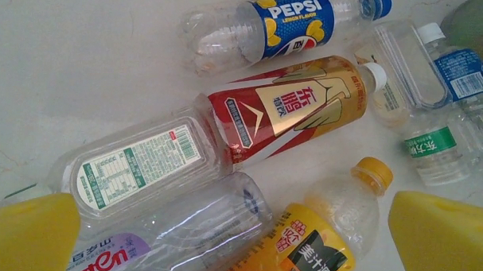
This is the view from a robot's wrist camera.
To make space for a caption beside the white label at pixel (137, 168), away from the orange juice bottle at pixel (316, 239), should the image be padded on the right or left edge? Left.
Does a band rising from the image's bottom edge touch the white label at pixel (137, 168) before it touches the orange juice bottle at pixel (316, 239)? No.
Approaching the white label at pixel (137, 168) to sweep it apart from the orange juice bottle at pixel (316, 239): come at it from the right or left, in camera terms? Right.
